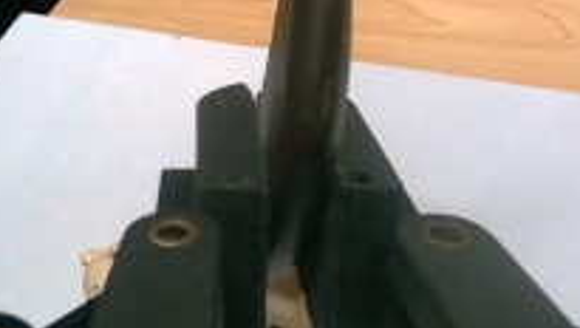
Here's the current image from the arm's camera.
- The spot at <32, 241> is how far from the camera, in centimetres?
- approximately 37.8 cm
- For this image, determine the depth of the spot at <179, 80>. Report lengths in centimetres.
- approximately 41.4 cm
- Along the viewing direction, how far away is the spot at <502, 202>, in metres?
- approximately 0.292 m
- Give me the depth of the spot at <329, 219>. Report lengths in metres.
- approximately 0.081 m
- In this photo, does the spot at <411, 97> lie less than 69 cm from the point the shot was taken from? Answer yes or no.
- yes
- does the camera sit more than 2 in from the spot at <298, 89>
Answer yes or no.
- yes
